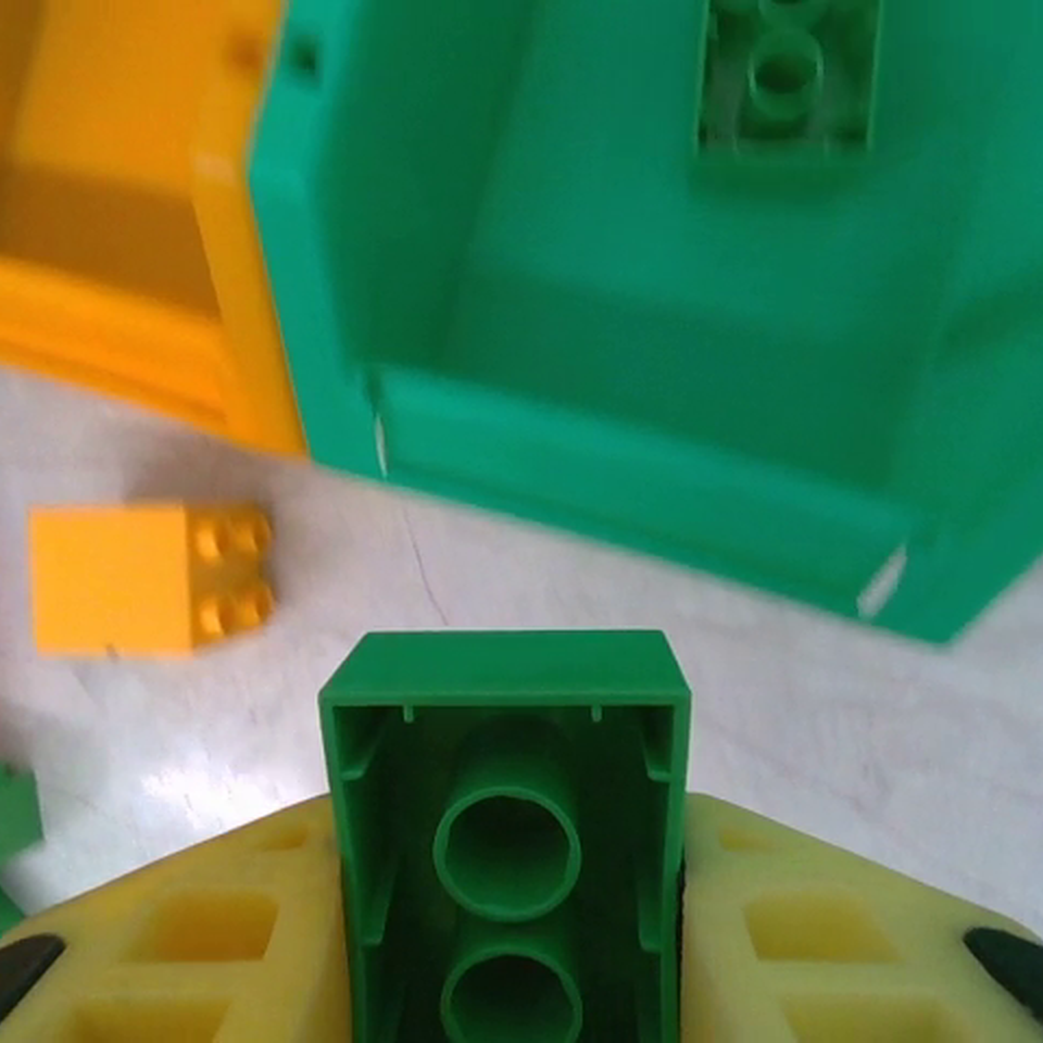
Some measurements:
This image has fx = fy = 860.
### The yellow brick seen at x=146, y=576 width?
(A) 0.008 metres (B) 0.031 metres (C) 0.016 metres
(B) 0.031 metres

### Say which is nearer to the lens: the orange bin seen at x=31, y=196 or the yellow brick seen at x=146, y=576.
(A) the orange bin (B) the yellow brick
(B) the yellow brick

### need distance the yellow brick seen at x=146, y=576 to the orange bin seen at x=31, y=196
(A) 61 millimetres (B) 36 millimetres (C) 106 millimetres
(C) 106 millimetres

